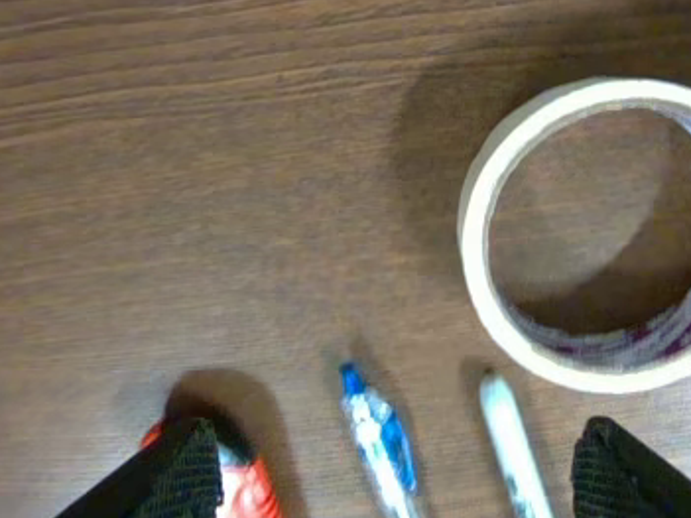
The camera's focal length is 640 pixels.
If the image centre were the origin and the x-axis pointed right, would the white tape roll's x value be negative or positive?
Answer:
positive
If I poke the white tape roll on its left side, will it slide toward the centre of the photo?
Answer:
no
